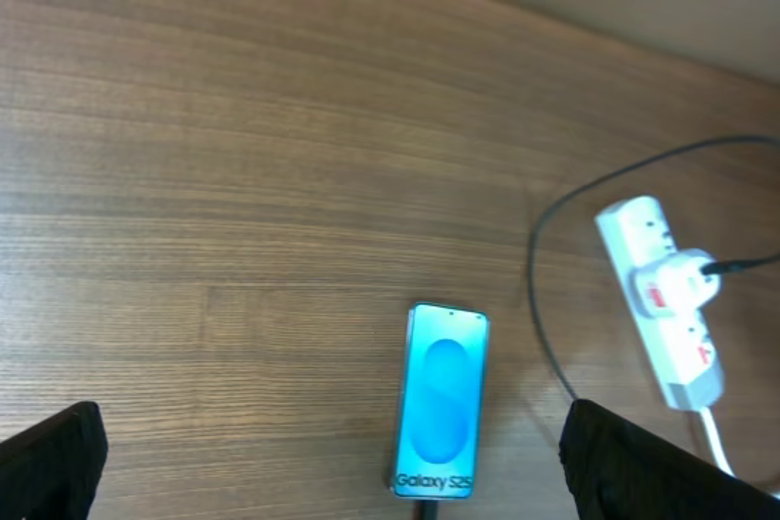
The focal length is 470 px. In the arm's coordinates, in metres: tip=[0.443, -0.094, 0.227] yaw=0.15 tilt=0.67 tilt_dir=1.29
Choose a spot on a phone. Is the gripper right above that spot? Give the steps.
Phone: at (432, 474)
Spot straight below the gripper: (222, 356)
Gap right in the picture ≈ 0.160 m
Gap up in the picture ≈ -0.090 m
Picture right, in the arm's axes = (cos(yaw), sin(yaw)) = (cos(0.15), sin(0.15)) = (0.989, 0.149)
Picture up, in the arm's axes = (-sin(yaw), cos(yaw)) = (-0.149, 0.989)
Move = gap right × picture right + gap up × picture up = 0.160 × (0.989, 0.149) + (-0.090) × (-0.149, 0.989) = (0.172, -0.065) m
Target = tip + move = (0.443, -0.094) + (0.172, -0.065) = (0.615, -0.159) m
Distance to move = √(0.172² + (-0.065)²) = 0.184 m
Lined up (within 0.02 m)? 0.184 ≥ 0.02, so no
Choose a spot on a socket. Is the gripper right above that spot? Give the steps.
Socket: at (631, 223)
Spot straight below the gripper: (222, 356)
Gap right in the picture ≈ 0.365 m
Gap up in the picture ≈ 0.121 m
Picture right, in the arm's axes = (cos(yaw), sin(yaw)) = (cos(0.15), sin(0.15)) = (0.989, 0.149)
Picture up, in the arm's axes = (-sin(yaw), cos(yaw)) = (-0.149, 0.989)
Move = gap right × picture right + gap up × picture up = 0.365 × (0.989, 0.149) + 0.121 × (-0.149, 0.989) = (0.343, 0.174) m
Target = tip + move = (0.443, -0.094) + (0.343, 0.174) = (0.786, 0.080) m
Distance to move = √(0.343² + 0.174²) = 0.385 m
Lined up (within 0.02 m)? 0.385 ≥ 0.02, so no
